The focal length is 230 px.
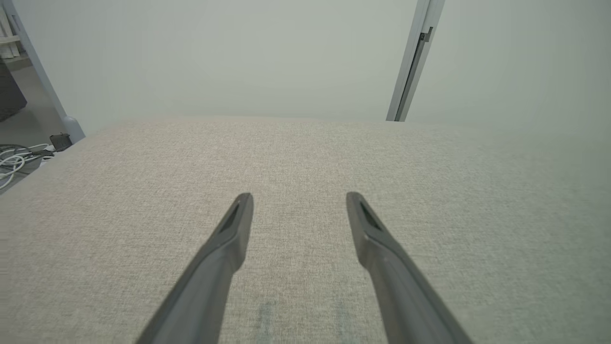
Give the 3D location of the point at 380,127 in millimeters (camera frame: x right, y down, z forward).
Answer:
(129, -64, 389)

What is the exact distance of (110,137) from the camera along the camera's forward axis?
345mm

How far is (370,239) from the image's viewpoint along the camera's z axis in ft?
0.25

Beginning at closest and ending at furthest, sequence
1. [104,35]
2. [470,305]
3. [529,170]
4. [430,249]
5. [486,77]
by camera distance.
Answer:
[470,305] < [430,249] < [529,170] < [104,35] < [486,77]

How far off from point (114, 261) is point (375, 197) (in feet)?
0.74

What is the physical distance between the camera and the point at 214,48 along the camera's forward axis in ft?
1.80

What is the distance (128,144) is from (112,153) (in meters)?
0.02

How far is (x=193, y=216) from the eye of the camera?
0.681 ft

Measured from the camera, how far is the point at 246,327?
0.14m

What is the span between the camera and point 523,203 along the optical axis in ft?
0.77

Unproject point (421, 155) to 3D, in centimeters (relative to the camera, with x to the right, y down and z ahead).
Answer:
(15.3, -1.4, 30.2)

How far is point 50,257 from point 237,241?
0.20 meters

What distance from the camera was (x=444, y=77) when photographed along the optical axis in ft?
2.04

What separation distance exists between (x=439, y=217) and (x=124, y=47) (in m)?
0.71

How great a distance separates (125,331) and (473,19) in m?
0.79

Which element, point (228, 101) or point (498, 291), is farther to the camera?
point (228, 101)

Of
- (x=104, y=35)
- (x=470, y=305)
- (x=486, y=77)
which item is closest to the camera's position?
(x=470, y=305)

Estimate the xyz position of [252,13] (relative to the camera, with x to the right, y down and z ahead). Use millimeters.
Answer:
(-111, -337, 513)

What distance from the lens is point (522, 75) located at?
0.61 metres

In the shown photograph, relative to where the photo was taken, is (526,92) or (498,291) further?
(526,92)

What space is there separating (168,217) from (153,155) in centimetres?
12.0

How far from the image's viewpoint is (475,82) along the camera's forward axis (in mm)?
626
